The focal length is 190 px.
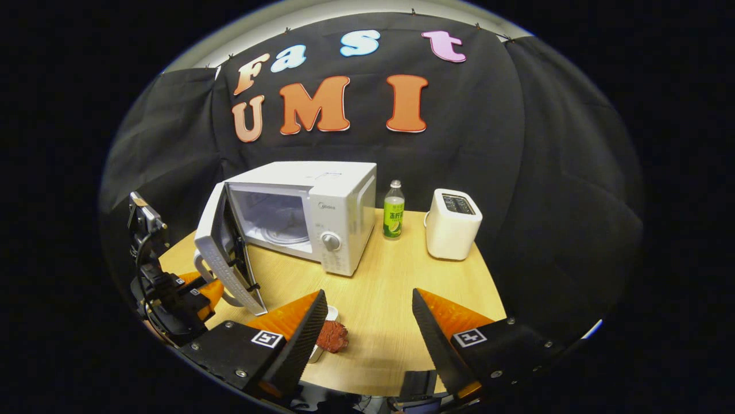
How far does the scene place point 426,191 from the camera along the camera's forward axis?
78.3 centimetres

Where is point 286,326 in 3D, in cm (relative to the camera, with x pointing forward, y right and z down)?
(8.3, -5.1, 8.0)

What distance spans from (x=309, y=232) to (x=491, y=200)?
2.618 ft

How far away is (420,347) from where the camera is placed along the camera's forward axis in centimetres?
24.4

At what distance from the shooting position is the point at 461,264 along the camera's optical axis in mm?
453

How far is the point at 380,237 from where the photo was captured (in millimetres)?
598

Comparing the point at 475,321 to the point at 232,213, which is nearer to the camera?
the point at 475,321

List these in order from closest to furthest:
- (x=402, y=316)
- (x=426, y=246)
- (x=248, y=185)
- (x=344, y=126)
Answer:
(x=402, y=316), (x=248, y=185), (x=426, y=246), (x=344, y=126)

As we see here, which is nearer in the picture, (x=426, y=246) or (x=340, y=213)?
(x=340, y=213)

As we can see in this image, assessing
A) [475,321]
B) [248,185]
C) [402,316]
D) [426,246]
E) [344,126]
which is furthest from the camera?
[344,126]

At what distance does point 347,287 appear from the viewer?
0.403 m

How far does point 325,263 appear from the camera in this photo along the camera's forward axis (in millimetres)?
422

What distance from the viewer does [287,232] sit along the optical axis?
0.546 metres

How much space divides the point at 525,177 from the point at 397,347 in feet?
2.848

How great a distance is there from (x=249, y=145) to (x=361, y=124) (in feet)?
2.140

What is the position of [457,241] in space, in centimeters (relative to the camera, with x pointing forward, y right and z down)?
(44.5, 23.5, 9.0)

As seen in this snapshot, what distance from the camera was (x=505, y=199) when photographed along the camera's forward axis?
2.343 feet

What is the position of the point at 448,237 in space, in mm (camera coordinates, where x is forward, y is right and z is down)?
(449, 210, 78)

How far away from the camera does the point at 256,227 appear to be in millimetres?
554

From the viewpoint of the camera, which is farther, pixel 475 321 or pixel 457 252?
pixel 457 252

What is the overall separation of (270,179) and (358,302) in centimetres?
39.1

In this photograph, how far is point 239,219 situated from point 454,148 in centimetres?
85.7

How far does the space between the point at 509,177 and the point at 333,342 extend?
0.932m
